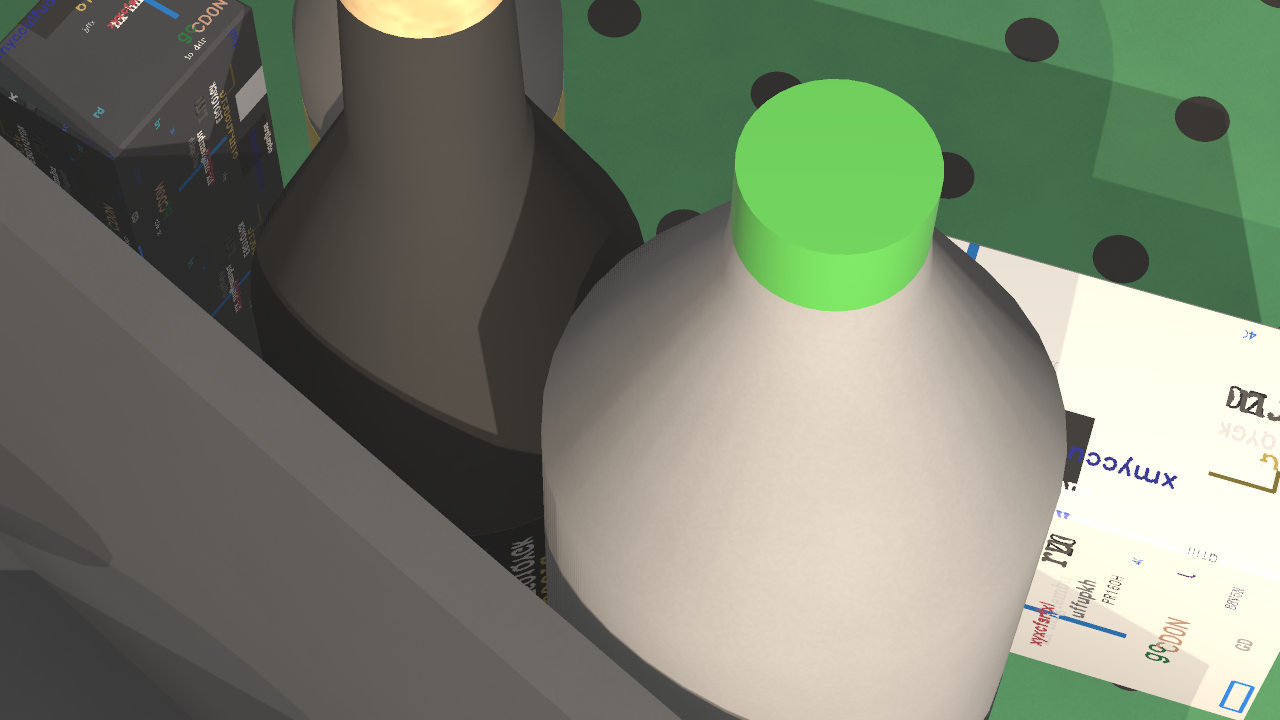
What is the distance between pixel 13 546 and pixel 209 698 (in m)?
0.080

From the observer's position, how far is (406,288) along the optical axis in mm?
502

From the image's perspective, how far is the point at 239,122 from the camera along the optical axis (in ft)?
1.908

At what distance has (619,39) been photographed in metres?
0.797

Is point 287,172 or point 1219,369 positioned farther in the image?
point 287,172

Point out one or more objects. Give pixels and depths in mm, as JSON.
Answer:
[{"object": "bottle", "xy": [804, 438], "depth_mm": 430}]

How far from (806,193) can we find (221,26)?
0.190m

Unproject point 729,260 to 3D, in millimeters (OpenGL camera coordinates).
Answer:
(13, 15, -423)

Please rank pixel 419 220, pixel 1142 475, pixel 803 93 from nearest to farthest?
pixel 803 93 → pixel 419 220 → pixel 1142 475

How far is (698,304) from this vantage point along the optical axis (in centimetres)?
43.3

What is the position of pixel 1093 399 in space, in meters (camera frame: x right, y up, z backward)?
(0.104, -0.009, -0.653)

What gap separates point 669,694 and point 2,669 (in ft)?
0.893

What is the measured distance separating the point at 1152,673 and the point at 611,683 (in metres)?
0.262

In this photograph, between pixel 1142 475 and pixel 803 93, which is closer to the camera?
pixel 803 93

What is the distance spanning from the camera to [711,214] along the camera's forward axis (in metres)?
0.450

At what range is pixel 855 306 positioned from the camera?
41.3 centimetres

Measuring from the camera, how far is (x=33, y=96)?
21.58 inches

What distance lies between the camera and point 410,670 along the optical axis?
1.688ft
